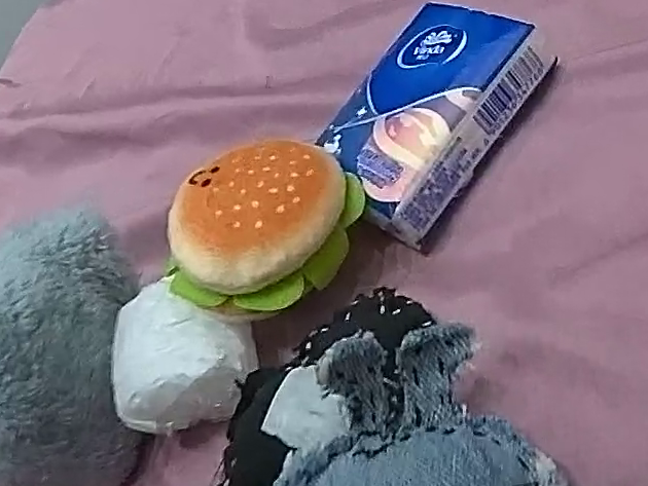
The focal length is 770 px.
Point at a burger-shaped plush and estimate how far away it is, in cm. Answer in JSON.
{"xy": [257, 225], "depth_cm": 19.1}
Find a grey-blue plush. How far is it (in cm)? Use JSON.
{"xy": [23, 430], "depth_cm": 18.8}
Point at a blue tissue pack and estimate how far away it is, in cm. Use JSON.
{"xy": [445, 90], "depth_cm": 20.4}
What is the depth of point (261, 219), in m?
0.19
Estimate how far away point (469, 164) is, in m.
0.21
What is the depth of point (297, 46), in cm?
29.1
